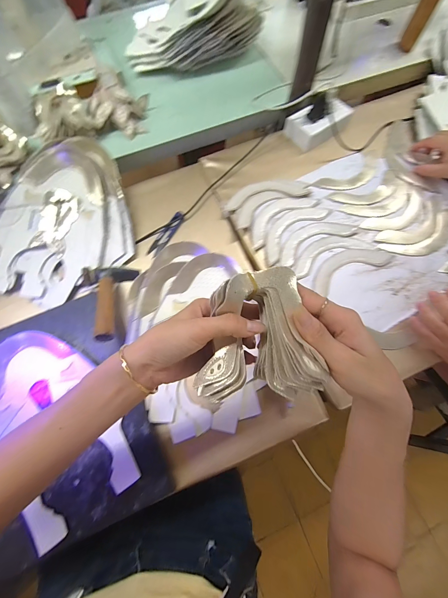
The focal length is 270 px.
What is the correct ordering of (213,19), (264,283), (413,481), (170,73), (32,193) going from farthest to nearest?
(413,481) > (170,73) > (213,19) > (32,193) > (264,283)

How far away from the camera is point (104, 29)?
685mm

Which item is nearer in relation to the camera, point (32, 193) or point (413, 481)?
point (32, 193)

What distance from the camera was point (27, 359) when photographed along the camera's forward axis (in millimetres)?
383

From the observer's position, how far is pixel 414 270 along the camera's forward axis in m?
0.452

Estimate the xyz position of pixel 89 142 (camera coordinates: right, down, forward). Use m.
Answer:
(-0.244, -0.285, 0.483)

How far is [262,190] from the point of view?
1.658 ft

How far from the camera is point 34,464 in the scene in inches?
8.91

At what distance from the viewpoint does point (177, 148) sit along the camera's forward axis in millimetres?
564

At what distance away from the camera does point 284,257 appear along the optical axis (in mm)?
456

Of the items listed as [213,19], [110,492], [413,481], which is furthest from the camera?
[413,481]

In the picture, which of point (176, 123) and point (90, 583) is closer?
point (90, 583)

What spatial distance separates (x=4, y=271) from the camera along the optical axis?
451mm

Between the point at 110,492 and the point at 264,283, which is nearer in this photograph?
the point at 264,283

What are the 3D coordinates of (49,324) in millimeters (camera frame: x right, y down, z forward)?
(-273, 40, 415)

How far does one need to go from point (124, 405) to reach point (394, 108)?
776 millimetres

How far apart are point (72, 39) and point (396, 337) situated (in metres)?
0.895

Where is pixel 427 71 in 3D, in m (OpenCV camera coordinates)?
(0.467, -0.522, 0.611)

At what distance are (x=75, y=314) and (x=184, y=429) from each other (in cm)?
24.6

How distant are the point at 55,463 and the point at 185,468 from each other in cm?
17.8

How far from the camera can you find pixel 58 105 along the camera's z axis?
1.691 ft

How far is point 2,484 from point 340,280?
47.9cm

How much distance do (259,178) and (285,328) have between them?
0.400 meters
